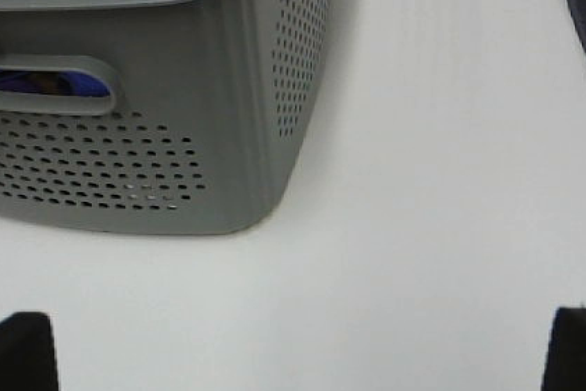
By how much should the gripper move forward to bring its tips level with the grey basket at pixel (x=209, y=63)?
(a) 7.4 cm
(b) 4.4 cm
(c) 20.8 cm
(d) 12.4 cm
(c)
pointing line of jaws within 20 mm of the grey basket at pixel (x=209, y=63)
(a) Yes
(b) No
(b)
